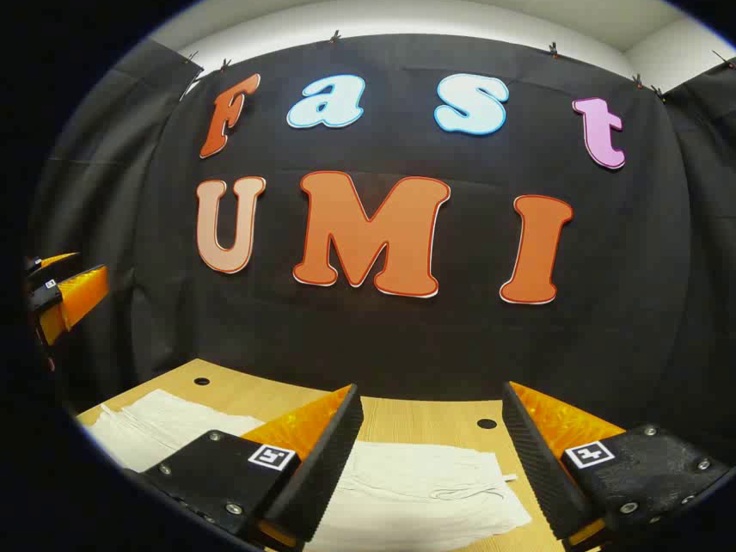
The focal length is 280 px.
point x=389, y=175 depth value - 65 cm
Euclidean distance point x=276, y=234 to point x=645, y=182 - 109 cm
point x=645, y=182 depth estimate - 49 cm
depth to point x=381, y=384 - 75 cm
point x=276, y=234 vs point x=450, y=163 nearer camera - point x=450, y=163
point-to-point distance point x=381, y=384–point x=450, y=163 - 69 cm
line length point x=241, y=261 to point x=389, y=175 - 48 cm
